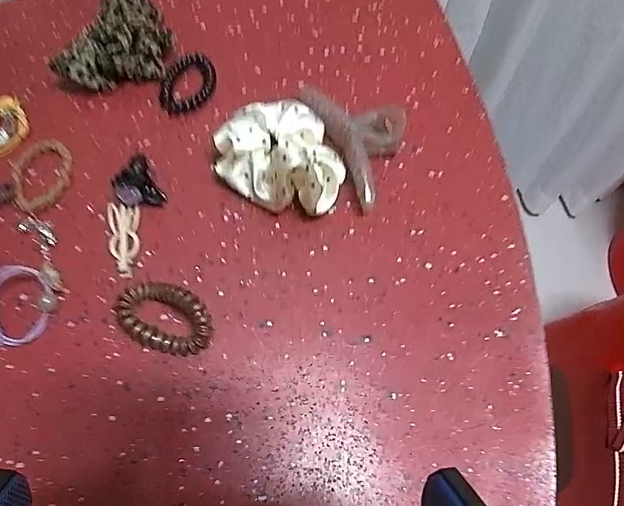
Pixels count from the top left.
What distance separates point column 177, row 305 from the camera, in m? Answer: 0.268 m.
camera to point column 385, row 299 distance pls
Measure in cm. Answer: 29.0 cm.
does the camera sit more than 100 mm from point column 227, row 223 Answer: Yes.
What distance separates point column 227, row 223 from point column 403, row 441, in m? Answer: 0.174 m.
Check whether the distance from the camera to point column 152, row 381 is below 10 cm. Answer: No.
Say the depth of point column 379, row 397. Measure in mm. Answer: 264 mm.
